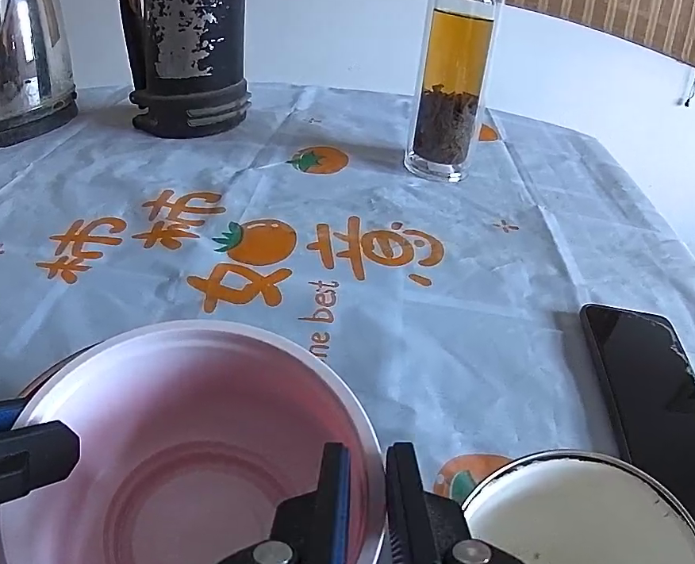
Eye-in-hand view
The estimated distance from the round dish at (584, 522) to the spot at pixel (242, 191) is 330 mm.
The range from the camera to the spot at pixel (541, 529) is 155 mm.
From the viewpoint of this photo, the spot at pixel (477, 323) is 277 mm away.
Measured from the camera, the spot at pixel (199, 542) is 145 mm away.
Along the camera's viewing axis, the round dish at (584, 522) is 152 mm out.
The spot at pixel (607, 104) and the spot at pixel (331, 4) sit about 1049 mm from each other.
